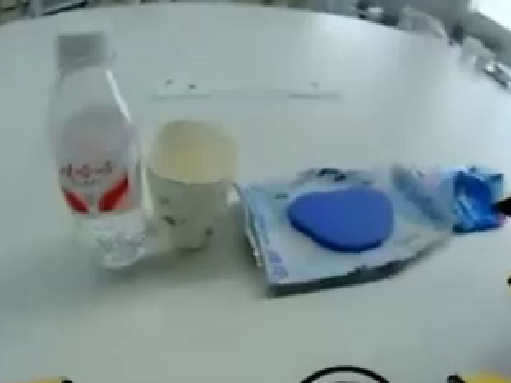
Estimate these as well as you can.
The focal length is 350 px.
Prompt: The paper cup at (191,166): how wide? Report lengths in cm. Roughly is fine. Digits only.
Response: 6

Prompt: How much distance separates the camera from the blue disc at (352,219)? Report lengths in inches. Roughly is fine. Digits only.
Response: 12

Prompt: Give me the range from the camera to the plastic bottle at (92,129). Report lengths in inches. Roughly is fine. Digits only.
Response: 7

